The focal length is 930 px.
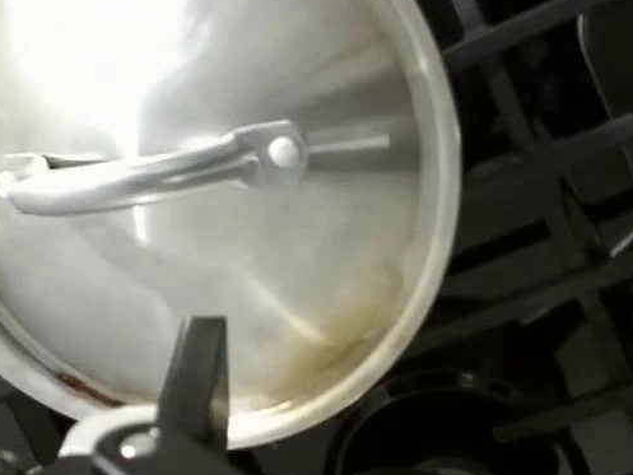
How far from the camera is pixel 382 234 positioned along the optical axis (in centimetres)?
28.1

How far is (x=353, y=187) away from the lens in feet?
0.909

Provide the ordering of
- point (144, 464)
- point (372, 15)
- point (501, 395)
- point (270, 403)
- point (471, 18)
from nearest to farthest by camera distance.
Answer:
point (144, 464) → point (372, 15) → point (270, 403) → point (471, 18) → point (501, 395)

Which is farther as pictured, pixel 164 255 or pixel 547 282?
pixel 547 282

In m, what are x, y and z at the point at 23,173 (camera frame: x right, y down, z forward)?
(-0.087, -0.019, 0.275)

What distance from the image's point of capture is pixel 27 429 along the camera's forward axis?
0.461 meters

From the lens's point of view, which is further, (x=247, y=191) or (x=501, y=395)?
(x=501, y=395)

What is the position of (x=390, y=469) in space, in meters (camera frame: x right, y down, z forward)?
(0.033, 0.105, 0.424)

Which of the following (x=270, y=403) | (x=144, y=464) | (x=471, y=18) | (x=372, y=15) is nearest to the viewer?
(x=144, y=464)

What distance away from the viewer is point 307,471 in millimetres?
485

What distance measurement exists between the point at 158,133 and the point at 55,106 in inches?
1.52

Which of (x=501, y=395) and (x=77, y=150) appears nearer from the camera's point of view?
(x=77, y=150)

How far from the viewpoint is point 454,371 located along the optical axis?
44.1cm

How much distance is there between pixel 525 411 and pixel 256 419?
172 mm

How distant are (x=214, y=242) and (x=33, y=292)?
72 millimetres

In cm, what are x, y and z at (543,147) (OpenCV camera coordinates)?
(8.8, -3.5, 36.6)

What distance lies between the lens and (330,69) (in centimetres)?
27.0

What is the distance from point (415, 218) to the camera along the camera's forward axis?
0.279 metres

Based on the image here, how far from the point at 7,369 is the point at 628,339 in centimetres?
25.3

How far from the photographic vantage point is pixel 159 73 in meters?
0.282

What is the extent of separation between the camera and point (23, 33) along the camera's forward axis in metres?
0.298

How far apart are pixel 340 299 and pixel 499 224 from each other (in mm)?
138

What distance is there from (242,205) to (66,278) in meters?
0.067
